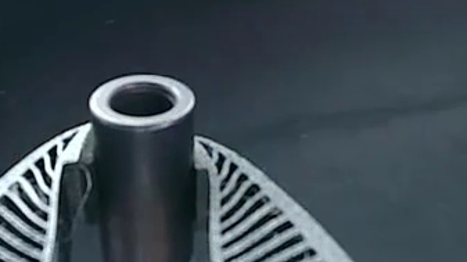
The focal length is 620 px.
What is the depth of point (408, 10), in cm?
52.1
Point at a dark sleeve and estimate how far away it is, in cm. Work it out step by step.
Pixel: (140, 197)
Edges: (93, 180), (194, 178)
Apparent span = sqrt((194 - 93)^2 + (180 - 178)^2) = 101 px
True span: about 2.0 cm
Depth = focal length * true span / apparent span = 620 * 2.0 / 101 = 12.3 cm
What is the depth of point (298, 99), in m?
0.442
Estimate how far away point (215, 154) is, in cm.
12.5
